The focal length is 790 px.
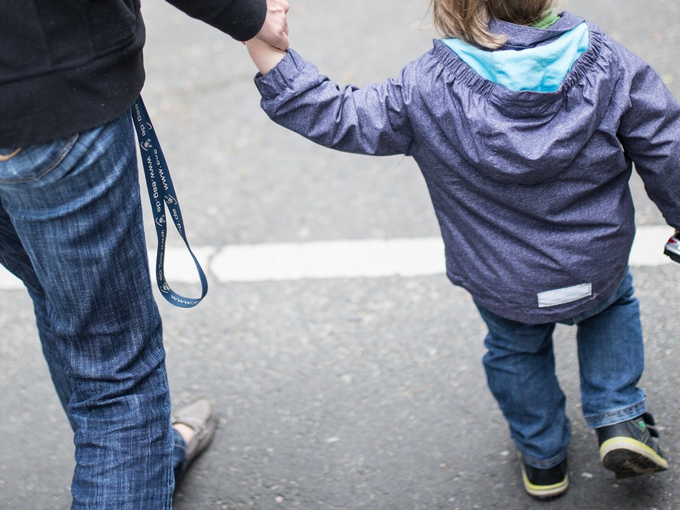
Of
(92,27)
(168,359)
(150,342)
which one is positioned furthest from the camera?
(168,359)

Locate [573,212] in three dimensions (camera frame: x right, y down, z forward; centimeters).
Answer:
(52, -9, 174)

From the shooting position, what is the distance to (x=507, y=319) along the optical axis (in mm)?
1978

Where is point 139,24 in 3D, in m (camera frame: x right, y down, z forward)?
(-0.38, -0.44, 1.51)

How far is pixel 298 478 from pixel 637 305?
1.06 metres

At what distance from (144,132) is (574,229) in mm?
969

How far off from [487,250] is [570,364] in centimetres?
89

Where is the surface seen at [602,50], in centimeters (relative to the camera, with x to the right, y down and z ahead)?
(55, -43, 163)

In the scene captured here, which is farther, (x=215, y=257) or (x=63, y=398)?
(x=215, y=257)

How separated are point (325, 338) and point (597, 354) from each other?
1065 mm

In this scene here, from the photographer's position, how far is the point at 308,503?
7.20 feet

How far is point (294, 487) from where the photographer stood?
225cm

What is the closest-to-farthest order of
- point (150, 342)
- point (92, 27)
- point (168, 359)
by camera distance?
point (92, 27) → point (150, 342) → point (168, 359)

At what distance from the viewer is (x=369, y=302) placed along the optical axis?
2947mm

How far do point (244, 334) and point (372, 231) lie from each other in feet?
2.47

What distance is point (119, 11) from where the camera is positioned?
1.39 m

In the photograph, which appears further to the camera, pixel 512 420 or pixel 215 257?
pixel 215 257

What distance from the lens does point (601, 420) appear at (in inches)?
78.7

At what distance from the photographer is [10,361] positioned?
2.87 m

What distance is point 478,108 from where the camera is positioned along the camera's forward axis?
1600mm

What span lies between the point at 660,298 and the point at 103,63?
211 cm

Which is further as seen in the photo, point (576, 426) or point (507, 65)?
point (576, 426)

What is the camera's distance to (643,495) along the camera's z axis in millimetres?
2064
